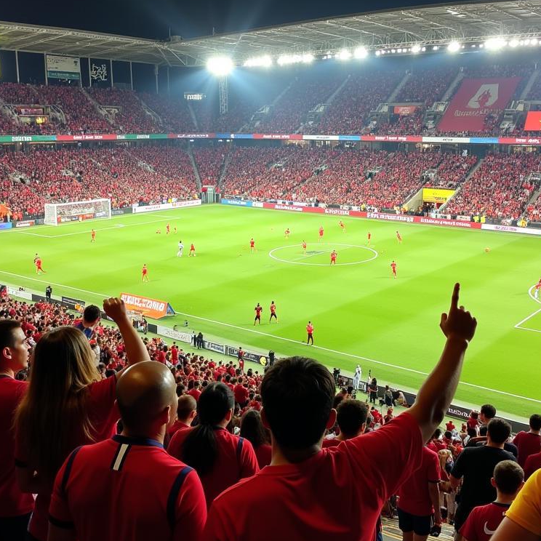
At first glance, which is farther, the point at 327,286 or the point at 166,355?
the point at 327,286

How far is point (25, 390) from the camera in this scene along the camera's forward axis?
4.75 meters

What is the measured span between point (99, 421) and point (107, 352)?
16.2 metres

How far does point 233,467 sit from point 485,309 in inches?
1163

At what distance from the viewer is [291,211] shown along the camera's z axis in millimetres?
66964

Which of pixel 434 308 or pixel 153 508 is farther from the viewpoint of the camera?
pixel 434 308

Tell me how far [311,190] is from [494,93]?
834 inches

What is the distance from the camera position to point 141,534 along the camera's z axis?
3156mm

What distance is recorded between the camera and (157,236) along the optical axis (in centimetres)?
5156

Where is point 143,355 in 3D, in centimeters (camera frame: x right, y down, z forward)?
(-87, 58, 441)

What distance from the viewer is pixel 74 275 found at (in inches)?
1512

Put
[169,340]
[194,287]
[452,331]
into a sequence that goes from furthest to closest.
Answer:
[194,287] > [169,340] > [452,331]

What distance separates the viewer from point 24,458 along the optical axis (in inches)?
170

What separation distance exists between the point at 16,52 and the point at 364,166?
40211mm

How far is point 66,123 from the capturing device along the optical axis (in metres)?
71.2

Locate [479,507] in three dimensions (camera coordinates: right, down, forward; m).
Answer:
(1.78, 2.02, 5.55)

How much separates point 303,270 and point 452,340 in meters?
36.3

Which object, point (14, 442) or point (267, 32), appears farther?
point (267, 32)

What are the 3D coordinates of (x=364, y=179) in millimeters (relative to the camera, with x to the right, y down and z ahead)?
(9909, -9612, 68333)

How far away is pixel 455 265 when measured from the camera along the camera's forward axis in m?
41.1

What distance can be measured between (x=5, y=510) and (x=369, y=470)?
3.28 metres

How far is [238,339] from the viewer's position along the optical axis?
2779 cm

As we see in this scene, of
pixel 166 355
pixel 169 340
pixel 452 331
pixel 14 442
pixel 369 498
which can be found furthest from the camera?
pixel 169 340
